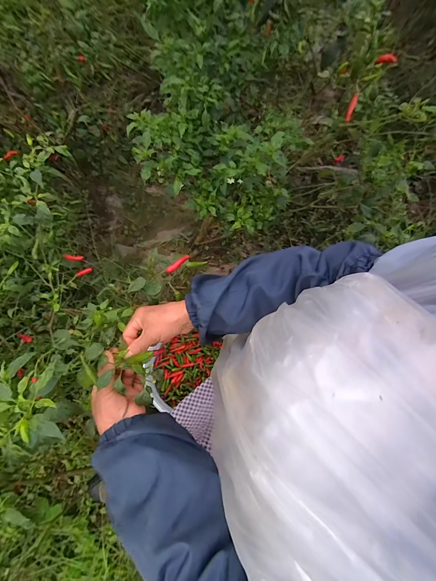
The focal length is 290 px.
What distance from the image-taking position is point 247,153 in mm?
611

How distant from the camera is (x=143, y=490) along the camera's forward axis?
0.318 metres

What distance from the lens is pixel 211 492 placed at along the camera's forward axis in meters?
0.313

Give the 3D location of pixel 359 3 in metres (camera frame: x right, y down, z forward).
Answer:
(0.294, -0.595, 0.602)

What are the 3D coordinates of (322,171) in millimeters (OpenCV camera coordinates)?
(487, -556, 1348)

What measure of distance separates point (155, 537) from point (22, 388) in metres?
0.192

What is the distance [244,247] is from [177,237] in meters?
0.283

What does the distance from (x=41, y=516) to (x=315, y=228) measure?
4.505 ft

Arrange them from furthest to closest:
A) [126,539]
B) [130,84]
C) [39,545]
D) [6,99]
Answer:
[130,84] → [39,545] → [6,99] → [126,539]

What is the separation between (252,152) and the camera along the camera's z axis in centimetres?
60.2

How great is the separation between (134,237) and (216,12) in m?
0.802

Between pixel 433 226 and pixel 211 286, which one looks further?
pixel 433 226

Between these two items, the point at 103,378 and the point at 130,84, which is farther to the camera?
the point at 130,84

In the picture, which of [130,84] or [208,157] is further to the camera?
[130,84]

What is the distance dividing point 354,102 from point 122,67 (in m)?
1.317

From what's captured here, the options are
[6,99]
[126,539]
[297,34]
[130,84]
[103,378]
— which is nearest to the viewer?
[126,539]

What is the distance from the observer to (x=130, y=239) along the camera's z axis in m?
1.216

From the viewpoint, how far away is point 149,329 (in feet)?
1.345

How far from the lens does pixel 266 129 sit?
0.675m

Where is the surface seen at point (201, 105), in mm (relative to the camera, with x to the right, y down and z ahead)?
(-36, -404, 631)

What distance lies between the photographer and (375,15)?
0.631 m

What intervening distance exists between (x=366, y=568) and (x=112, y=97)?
5.919 ft

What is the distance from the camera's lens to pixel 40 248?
0.542 metres
